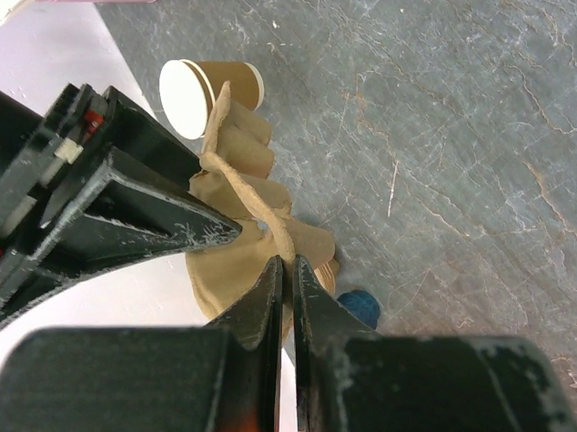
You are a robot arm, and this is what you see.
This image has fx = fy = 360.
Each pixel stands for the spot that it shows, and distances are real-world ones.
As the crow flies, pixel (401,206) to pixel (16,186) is 34.2 centimeters.
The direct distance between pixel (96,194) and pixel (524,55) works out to 30.5 centimeters.
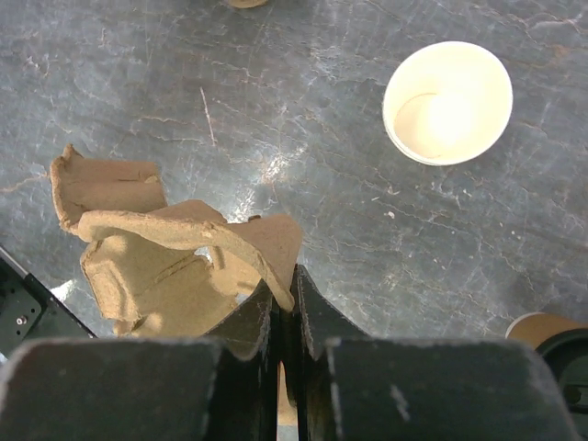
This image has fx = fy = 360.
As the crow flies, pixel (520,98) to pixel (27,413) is 41.7 centimeters.
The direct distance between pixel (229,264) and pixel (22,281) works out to 45.8 centimeters.
